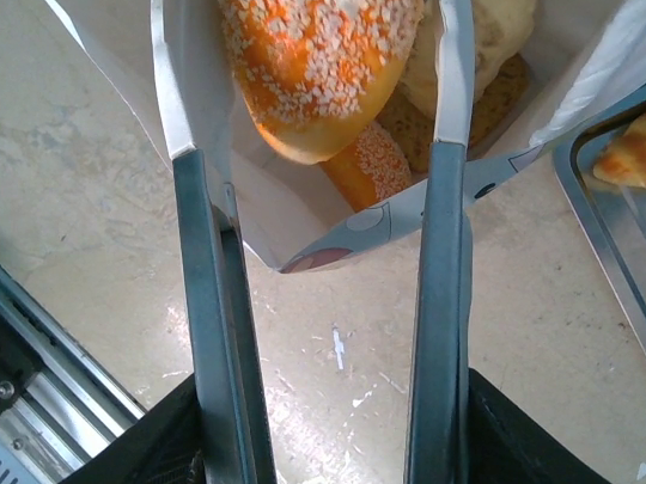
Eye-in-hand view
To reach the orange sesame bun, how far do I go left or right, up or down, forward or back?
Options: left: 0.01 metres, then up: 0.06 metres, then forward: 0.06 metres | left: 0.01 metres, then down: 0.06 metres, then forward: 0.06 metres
left: 0.01 metres, then up: 0.06 metres, then forward: 0.06 metres
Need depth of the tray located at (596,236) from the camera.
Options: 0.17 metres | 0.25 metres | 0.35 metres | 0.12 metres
0.35 metres
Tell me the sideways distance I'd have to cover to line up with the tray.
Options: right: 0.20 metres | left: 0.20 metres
right: 0.20 metres
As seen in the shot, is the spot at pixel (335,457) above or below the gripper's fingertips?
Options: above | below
below
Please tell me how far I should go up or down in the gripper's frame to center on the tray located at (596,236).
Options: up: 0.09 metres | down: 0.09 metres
down: 0.09 metres
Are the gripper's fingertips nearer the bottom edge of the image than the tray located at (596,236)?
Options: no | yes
yes
